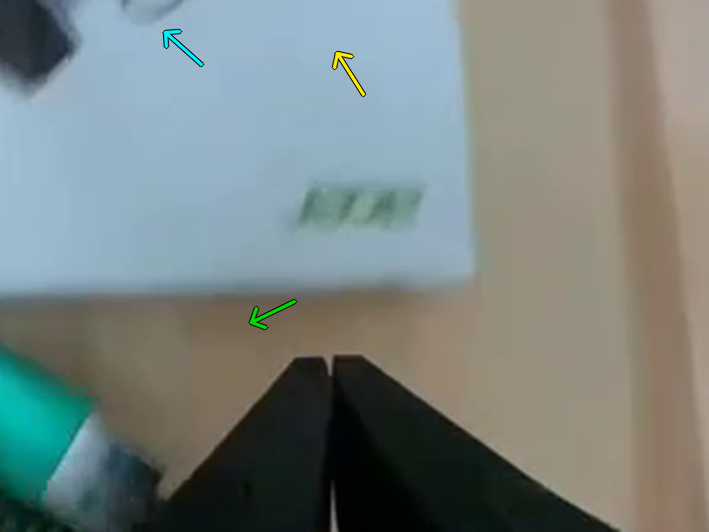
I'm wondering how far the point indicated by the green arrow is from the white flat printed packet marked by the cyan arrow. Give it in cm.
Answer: Estimated: 4.6 cm.
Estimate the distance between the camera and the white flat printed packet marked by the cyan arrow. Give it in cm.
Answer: Approximately 12.7 cm.
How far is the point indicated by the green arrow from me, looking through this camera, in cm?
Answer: 12.9 cm, roughly.
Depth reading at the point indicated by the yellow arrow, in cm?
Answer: The camera is 13.4 cm from the point indicated by the yellow arrow.
